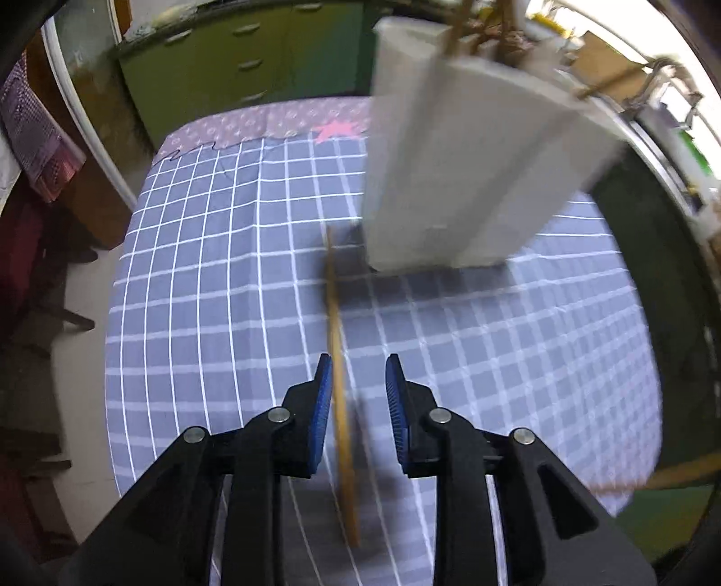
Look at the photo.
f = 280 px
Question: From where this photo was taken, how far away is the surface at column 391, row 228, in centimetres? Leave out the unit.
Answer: 15.3

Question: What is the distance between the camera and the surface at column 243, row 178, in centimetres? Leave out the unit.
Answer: 23.5

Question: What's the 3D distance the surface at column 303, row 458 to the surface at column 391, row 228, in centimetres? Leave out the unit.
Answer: 12.4

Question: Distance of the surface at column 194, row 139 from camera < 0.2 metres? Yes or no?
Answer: No.

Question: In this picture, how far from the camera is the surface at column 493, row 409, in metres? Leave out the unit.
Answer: 0.172

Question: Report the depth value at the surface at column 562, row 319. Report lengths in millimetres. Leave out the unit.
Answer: 205

